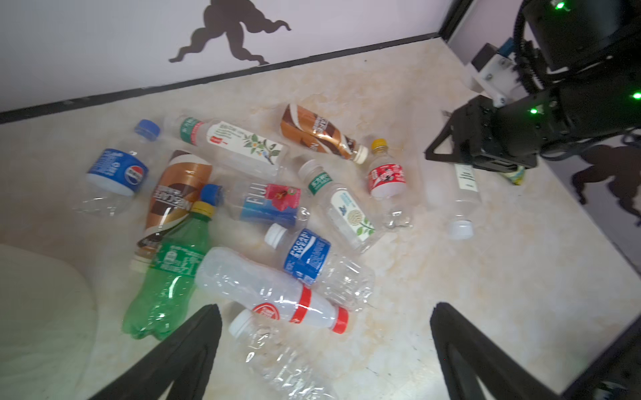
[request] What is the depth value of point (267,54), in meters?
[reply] 0.515m
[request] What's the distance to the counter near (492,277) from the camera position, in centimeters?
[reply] 38.5cm
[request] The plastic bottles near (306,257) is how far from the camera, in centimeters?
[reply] 29.4cm
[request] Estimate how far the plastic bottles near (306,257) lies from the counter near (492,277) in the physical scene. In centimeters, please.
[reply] 33.1cm
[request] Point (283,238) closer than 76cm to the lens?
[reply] yes
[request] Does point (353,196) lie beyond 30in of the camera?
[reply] no
